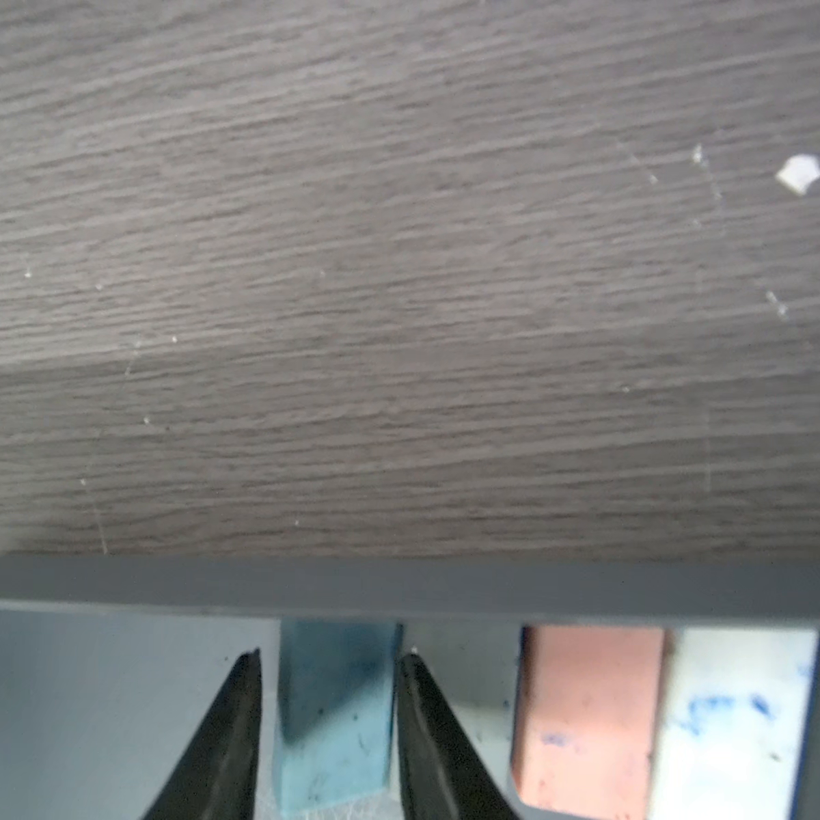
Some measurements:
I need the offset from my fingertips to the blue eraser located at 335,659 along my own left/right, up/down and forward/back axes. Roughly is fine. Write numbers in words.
two millimetres to the left, six millimetres up and one millimetre back

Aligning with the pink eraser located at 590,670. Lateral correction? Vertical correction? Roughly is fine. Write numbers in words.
fifty millimetres to the right and three millimetres up

